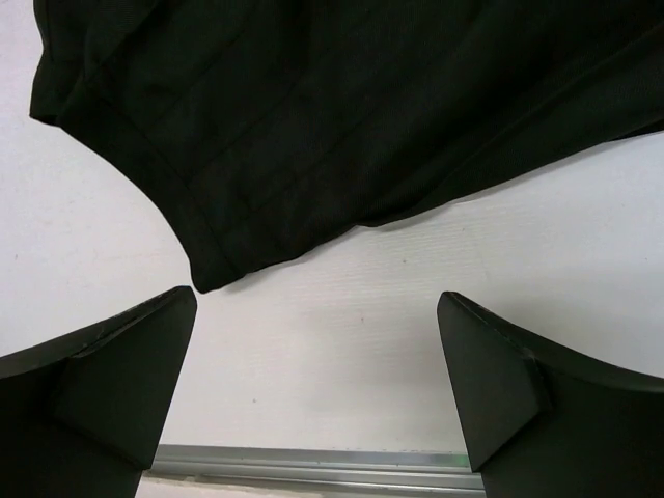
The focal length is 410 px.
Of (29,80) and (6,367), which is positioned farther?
(29,80)

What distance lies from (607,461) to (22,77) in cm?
43.1

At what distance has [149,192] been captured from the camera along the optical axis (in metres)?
0.279

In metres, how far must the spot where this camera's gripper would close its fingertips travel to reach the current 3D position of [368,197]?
0.109

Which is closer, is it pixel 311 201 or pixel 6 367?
pixel 6 367

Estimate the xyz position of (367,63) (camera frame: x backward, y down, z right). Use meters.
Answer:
(-0.230, -0.109, 0.020)

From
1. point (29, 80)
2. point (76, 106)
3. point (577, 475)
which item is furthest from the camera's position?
point (29, 80)

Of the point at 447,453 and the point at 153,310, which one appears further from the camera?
the point at 447,453

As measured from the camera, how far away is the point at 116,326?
105mm

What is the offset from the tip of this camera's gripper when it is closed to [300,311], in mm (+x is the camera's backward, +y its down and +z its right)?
(-138, 23, -16)

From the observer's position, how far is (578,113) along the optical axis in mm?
206

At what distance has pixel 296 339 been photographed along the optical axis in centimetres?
29.3

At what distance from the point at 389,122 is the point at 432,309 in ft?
0.384

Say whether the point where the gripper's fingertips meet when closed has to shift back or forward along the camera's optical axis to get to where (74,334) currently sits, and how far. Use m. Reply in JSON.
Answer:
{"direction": "back", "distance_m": 0.050}

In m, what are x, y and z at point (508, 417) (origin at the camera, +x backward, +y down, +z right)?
(-0.093, 0.037, 0.041)

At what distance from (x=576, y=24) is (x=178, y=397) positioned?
1.212ft

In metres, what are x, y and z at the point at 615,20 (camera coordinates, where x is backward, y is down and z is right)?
(-0.192, -0.112, 0.135)

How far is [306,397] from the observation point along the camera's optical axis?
0.300m

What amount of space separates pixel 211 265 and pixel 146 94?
4.55 inches

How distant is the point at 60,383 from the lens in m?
0.078

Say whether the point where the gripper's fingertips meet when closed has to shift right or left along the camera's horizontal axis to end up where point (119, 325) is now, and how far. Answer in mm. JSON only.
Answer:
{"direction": "left", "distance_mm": 49}

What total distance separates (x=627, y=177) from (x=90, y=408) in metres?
0.253

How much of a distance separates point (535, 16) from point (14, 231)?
43.3 cm

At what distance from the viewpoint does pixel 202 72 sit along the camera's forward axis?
247mm

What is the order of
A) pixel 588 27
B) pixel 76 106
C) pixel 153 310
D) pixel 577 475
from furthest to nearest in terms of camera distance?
pixel 76 106
pixel 588 27
pixel 153 310
pixel 577 475

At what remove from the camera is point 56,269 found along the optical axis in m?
0.355

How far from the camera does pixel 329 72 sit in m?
0.237
